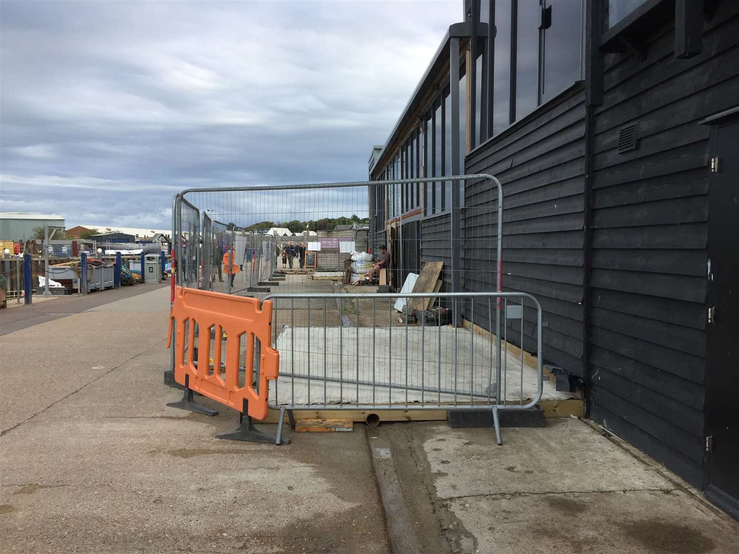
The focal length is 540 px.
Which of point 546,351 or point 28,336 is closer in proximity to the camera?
point 546,351

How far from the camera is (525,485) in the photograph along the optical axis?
384 centimetres

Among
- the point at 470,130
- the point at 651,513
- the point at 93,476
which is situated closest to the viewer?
the point at 651,513

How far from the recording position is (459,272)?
8.89 metres

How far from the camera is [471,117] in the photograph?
9641mm

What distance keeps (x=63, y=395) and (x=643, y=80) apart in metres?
6.77

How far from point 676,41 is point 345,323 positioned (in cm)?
652

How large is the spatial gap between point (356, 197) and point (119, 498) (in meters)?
4.18

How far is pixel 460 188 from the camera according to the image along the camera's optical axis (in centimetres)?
940

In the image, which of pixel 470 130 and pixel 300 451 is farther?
pixel 470 130

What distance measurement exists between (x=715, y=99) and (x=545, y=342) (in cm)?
335

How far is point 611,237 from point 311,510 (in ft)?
11.1

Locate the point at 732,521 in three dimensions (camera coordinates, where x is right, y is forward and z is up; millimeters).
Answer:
(2195, 3258, -1481)

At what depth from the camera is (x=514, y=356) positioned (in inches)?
277

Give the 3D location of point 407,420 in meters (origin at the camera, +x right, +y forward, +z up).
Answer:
(0.37, 5.25, -1.40)

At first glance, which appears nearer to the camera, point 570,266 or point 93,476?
point 93,476

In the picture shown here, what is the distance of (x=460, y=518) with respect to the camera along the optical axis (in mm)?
3395

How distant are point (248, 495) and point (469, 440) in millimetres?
2003

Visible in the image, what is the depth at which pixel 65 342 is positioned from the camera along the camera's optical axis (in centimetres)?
977

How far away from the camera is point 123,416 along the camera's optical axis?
18.0ft

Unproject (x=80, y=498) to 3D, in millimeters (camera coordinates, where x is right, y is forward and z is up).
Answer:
(-1959, 3650, -1504)

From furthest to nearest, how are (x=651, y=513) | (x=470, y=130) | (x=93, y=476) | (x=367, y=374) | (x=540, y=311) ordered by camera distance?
(x=470, y=130)
(x=367, y=374)
(x=540, y=311)
(x=93, y=476)
(x=651, y=513)

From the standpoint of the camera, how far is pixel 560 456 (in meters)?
4.32
